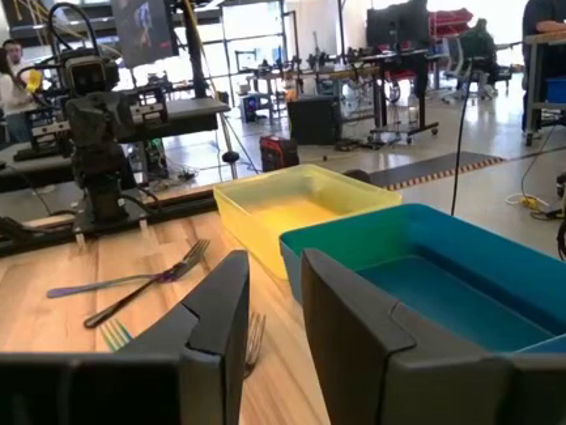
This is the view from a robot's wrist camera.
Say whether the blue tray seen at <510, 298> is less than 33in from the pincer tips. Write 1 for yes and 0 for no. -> 1
